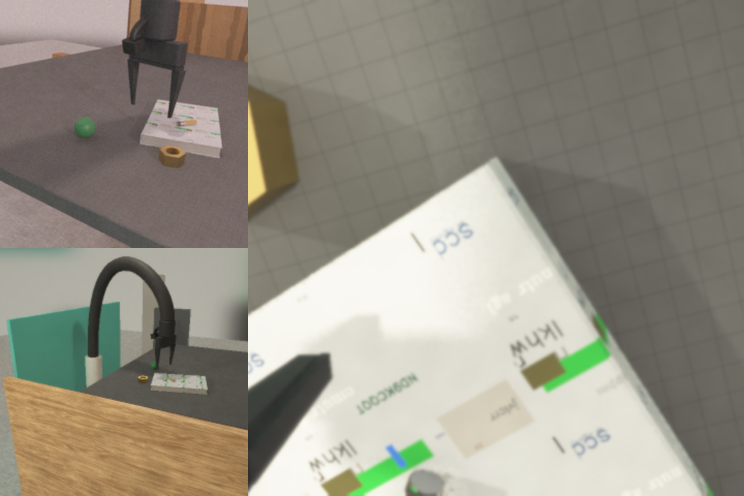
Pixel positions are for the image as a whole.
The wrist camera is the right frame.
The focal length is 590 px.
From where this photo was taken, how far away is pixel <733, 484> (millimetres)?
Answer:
186 millimetres.
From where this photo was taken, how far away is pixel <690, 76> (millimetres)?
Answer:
156 millimetres.
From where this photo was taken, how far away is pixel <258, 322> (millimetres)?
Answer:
165 millimetres.
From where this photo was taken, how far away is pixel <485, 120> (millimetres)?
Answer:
166 millimetres.
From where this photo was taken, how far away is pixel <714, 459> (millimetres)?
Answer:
184 millimetres.
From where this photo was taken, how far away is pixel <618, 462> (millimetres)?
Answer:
164 millimetres.
